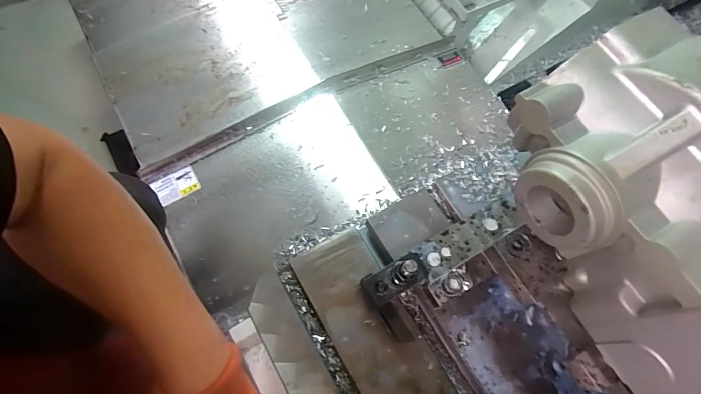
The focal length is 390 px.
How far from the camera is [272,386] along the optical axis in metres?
0.616

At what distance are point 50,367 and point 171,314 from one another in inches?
6.63

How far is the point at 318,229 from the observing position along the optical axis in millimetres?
705

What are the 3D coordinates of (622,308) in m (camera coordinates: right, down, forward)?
(0.217, 0.089, 0.312)

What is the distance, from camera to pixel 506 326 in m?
0.493

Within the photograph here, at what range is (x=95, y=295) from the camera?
326mm

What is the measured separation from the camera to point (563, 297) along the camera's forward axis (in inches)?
15.28

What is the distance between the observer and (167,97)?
82.1cm

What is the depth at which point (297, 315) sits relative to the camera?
1.669 ft

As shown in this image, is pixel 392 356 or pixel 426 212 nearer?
pixel 392 356

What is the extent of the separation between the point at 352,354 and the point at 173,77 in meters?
0.689

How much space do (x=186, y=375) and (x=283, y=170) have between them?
1.534 ft

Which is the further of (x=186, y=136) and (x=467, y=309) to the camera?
(x=186, y=136)

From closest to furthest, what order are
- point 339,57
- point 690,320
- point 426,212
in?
1. point 690,320
2. point 426,212
3. point 339,57

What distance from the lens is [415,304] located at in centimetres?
52.5

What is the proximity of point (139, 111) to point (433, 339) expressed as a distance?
711 millimetres

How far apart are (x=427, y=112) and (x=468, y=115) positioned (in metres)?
0.094

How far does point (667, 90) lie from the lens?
273 millimetres

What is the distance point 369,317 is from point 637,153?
35.2 cm

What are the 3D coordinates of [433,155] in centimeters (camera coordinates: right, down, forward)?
(16.6, -8.3, 78.0)

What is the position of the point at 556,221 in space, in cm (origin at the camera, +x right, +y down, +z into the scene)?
(16.8, 2.0, 31.8)

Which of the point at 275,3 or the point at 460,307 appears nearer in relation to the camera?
the point at 460,307

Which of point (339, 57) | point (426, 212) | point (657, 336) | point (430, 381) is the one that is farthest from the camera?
point (339, 57)
